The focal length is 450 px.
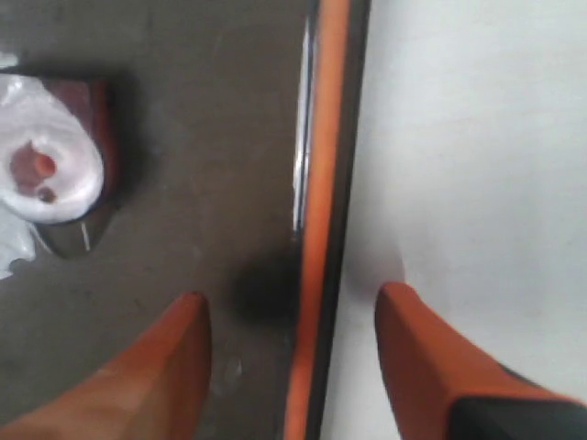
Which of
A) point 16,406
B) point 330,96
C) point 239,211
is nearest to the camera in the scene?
point 330,96

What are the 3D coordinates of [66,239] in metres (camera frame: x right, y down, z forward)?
(-0.062, 0.010, 0.125)

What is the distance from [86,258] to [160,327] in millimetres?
43

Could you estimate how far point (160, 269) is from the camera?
0.417 feet

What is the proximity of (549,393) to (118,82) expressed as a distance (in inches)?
4.30

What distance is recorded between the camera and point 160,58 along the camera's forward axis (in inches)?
4.33

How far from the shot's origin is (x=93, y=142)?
0.106 meters

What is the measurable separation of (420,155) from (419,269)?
0.033m

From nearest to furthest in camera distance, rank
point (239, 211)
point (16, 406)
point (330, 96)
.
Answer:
1. point (330, 96)
2. point (239, 211)
3. point (16, 406)

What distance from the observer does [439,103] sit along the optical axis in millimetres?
116

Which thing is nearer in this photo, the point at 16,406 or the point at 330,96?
the point at 330,96

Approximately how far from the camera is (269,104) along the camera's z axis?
0.369 feet

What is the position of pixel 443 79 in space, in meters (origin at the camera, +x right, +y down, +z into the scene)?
(0.038, -0.031, 0.114)

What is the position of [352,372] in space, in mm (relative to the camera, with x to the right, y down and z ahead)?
(19, 53, 141)

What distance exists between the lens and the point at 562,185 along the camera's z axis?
0.399ft

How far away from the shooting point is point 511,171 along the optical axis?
0.396ft

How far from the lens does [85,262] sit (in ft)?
0.416

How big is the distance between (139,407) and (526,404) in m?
0.057

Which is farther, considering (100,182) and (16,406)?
(16,406)

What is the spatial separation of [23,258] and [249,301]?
0.209 feet

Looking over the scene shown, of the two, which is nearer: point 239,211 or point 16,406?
point 239,211

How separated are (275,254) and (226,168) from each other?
27mm

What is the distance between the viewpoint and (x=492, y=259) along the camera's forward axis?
12.8cm
